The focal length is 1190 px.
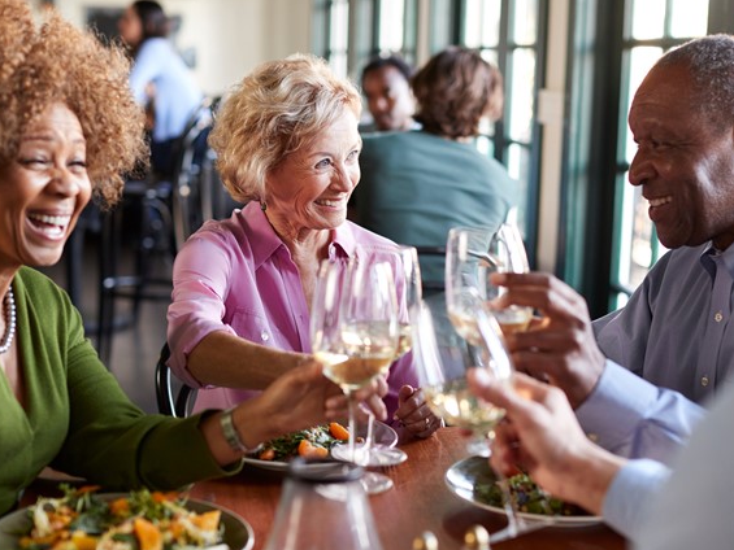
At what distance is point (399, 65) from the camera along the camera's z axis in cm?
538

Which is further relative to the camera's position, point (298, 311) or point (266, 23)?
point (266, 23)

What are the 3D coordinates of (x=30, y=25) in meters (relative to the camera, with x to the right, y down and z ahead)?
(-0.47, -0.35, 1.67)

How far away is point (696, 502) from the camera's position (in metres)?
0.85

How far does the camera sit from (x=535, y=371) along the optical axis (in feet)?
5.14

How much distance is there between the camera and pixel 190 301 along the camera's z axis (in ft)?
7.08

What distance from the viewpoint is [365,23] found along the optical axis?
27.6ft

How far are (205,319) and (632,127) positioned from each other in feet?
2.72

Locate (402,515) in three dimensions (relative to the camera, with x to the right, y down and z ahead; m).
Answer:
(0.05, 0.31, 1.54)

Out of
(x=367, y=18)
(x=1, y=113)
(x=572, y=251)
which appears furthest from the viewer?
(x=367, y=18)

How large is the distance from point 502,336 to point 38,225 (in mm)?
669

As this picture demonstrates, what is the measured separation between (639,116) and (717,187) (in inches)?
7.5

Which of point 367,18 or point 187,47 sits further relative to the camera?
point 187,47

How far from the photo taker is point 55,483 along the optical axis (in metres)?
1.70

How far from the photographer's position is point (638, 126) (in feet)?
6.84

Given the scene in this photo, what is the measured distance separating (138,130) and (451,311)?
726 millimetres

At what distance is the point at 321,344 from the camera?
1.44m

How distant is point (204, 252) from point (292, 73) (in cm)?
42

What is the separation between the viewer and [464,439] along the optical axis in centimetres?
191

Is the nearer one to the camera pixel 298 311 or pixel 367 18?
pixel 298 311

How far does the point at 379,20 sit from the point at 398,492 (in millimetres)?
6726

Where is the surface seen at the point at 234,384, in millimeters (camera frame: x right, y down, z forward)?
(-220, 182, 1977)

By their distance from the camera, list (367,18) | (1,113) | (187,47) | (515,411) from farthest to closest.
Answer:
(187,47) → (367,18) → (1,113) → (515,411)
